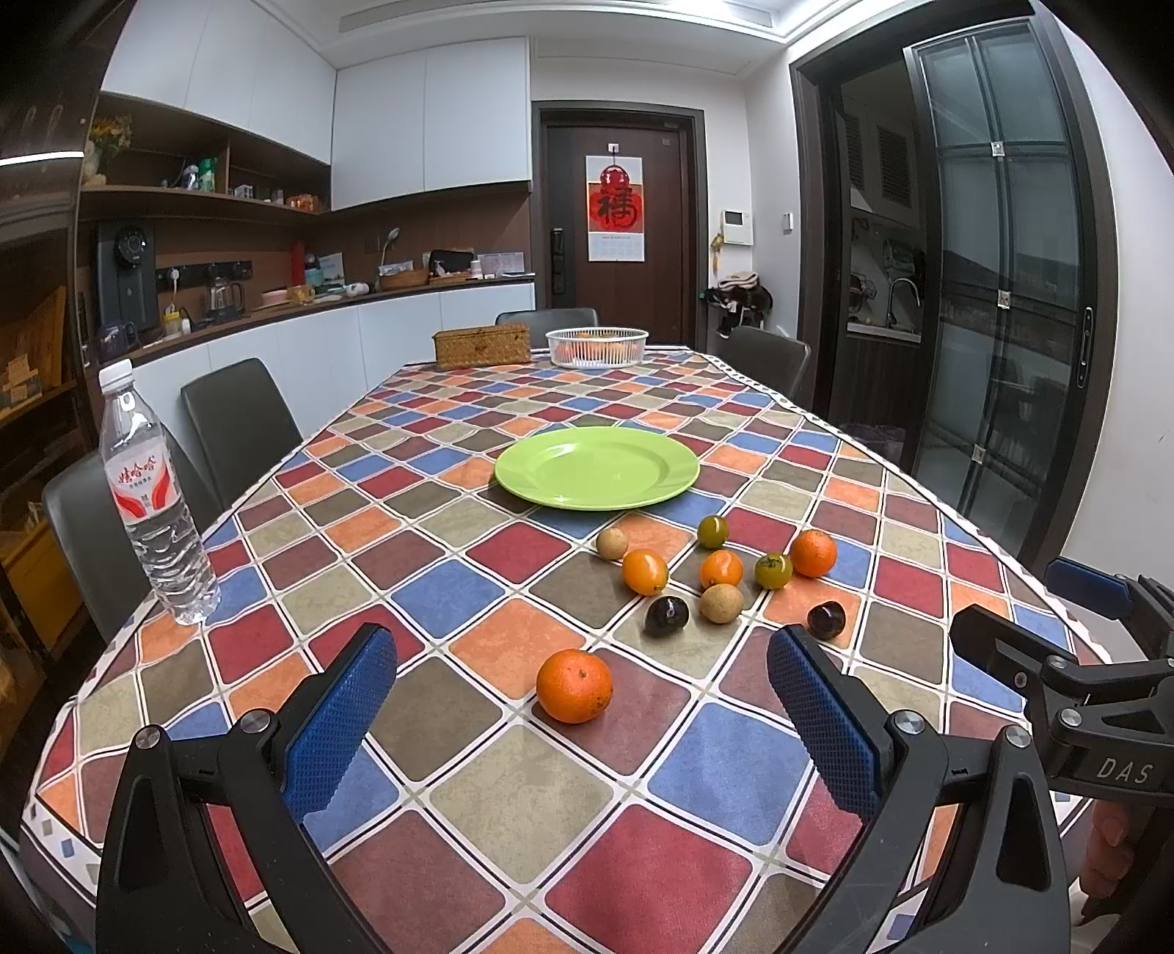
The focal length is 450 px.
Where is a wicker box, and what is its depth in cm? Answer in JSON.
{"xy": [499, 343], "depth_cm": 111.6}
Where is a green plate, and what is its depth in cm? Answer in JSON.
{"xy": [572, 468], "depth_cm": 50.8}
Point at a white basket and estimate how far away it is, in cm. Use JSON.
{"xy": [585, 349], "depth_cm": 104.0}
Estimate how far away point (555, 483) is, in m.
0.477
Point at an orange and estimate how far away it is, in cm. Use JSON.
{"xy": [572, 684], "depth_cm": 21.2}
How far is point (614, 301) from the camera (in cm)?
249.7
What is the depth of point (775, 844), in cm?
14.7
